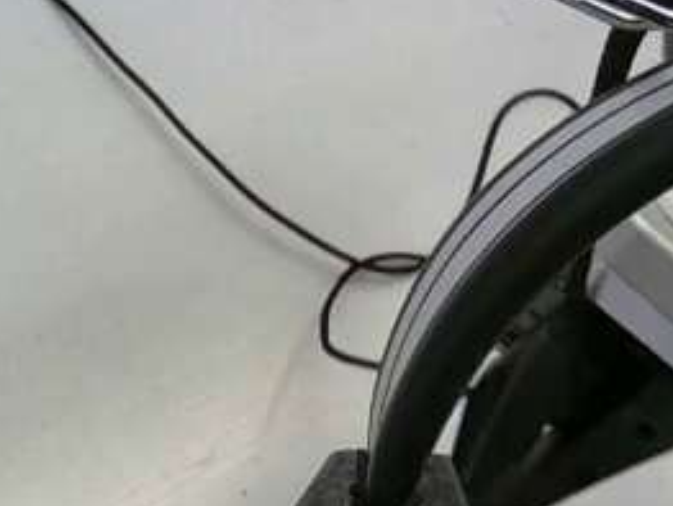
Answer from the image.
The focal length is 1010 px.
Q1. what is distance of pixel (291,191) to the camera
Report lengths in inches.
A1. 23.7

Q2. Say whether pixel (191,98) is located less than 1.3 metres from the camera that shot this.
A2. yes

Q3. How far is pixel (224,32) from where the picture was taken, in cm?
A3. 63.6

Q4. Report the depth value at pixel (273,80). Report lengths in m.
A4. 0.632

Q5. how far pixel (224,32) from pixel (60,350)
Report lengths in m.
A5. 0.229

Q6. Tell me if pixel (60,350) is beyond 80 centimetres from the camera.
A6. no

